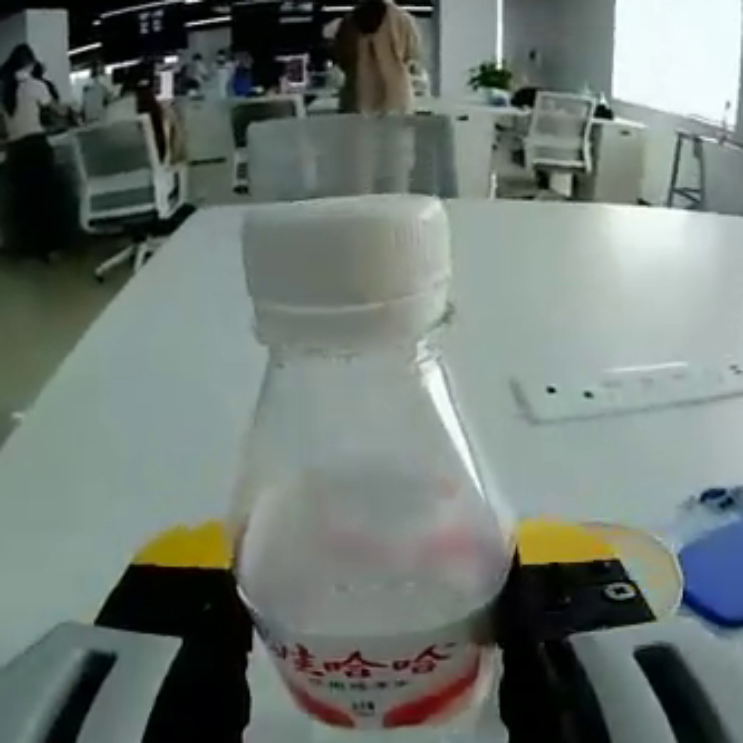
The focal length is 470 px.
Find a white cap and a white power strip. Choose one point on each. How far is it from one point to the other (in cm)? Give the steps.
White cap: pixel (349, 275), depth ≈ 6.7 cm
White power strip: pixel (625, 389), depth ≈ 37.3 cm
Offset across the image ≈ 23.6 cm
Depth offset = 37.3 - 6.7 = 30.6 cm
Total distance = sqrt(offset across the image^2 + depth offset^2) = sqrt(23.6^2 + 30.6^2) = 38.6 cm
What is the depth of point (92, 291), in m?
2.31
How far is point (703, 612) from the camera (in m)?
0.18
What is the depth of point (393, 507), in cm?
7.2
